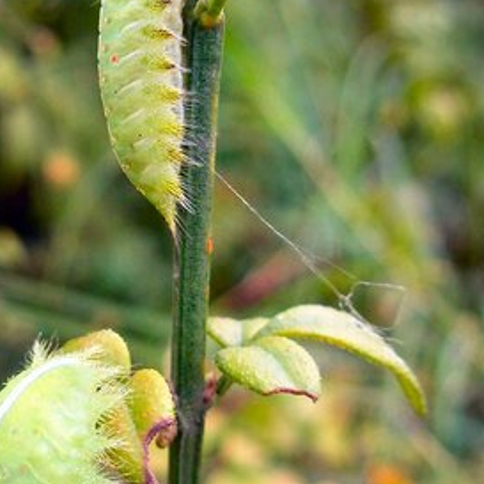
<question>Give me the range from the camera to the leaf at column 348, row 341.</question>
<answer>14.9 centimetres.</answer>
